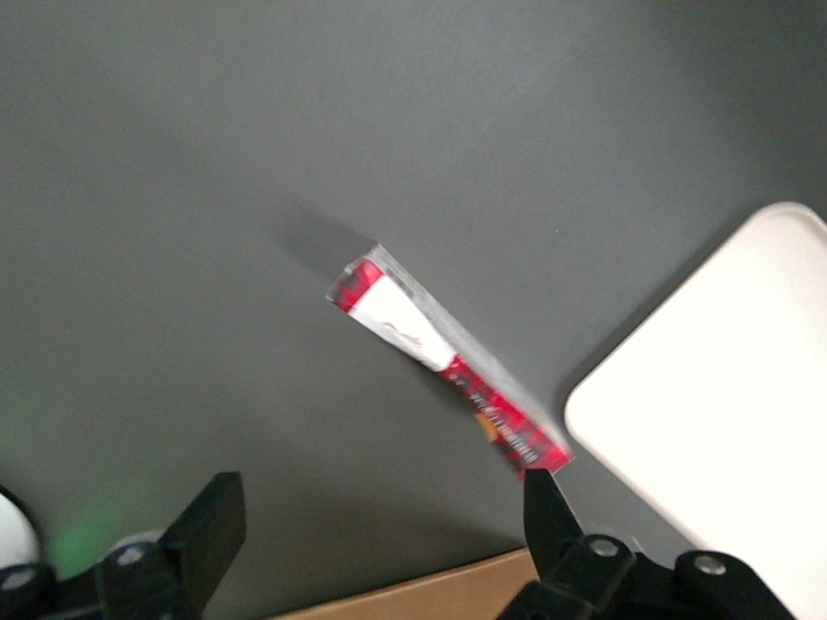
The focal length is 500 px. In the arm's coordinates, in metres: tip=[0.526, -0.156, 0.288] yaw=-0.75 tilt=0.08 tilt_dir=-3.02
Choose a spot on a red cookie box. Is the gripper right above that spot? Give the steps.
Red cookie box: pixel (446, 361)
Going straight down, the gripper lands at: (410, 335)
Error right in the image ≈ 0.023 m
Error up in the image ≈ -0.019 m
Image right, in the arm's axes = (cos(yaw), sin(yaw)) = (cos(-0.75), sin(-0.75)) = (0.732, -0.682)
Image up, in the arm's axes = (-sin(yaw), cos(yaw)) = (0.682, 0.732)
Move = error right × image right + error up × image up = 0.023 × (0.732, -0.682) + (-0.019) × (0.682, 0.732) = (0.004, -0.030) m
Target = tip + move = (0.526, -0.156) + (0.004, -0.030) = (0.530, -0.186) m
Length of the move = √(0.004² + (-0.030)²) = 0.030 m
Lined up (within 0.02 m)? 0.030 ≥ 0.02, so no
